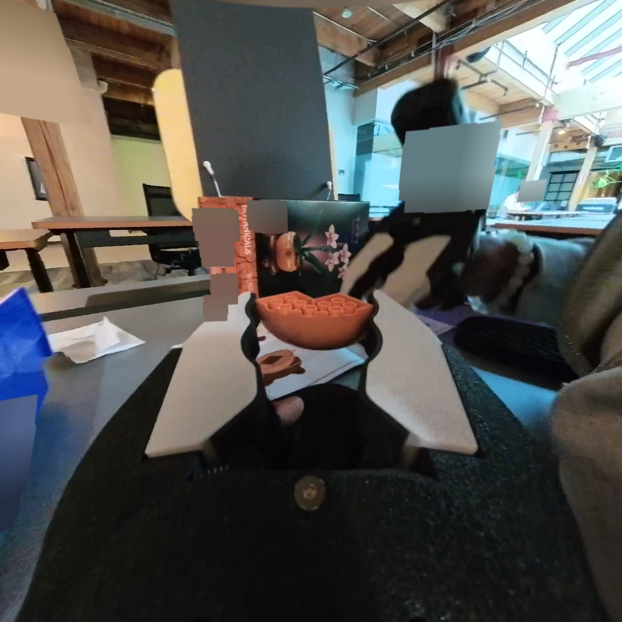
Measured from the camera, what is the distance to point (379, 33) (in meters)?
4.008

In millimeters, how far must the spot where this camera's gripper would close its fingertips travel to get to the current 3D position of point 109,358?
314

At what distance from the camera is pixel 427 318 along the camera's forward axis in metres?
0.458

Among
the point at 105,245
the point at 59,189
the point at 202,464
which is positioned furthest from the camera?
the point at 59,189

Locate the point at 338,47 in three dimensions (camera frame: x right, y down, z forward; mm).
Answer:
(426, -4103, 4063)

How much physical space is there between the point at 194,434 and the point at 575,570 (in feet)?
0.250

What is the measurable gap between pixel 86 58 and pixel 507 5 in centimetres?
591.8

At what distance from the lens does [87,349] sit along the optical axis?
1.059 feet

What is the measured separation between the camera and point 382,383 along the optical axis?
76 mm

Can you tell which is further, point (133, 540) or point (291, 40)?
point (291, 40)

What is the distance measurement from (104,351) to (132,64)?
21.674ft

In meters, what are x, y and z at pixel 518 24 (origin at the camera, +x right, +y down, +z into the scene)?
(2.432, -3.360, 3.063)

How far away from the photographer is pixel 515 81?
4.415 metres

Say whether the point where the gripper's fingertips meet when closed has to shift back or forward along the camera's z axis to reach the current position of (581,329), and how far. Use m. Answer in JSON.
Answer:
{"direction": "forward", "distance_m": 0.051}

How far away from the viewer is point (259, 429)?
77 millimetres

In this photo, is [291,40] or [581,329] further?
[291,40]

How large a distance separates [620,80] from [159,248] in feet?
23.158

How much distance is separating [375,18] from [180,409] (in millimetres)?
5622

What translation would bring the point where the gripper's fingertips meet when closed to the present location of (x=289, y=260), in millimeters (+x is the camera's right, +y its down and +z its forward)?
(-34, -73, 277)

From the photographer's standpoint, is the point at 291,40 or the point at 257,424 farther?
the point at 291,40

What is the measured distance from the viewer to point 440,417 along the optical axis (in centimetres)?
6.7

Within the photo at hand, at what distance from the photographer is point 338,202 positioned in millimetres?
441

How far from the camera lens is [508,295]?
0.248 meters

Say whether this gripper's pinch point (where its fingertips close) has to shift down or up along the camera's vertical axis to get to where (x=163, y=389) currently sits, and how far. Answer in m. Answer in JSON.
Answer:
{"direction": "down", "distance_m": 0.032}

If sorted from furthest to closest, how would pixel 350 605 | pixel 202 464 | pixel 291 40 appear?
pixel 291 40, pixel 202 464, pixel 350 605

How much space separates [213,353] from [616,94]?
7.190m

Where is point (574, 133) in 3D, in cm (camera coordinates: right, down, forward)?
(502.0, -338.4, 497.0)
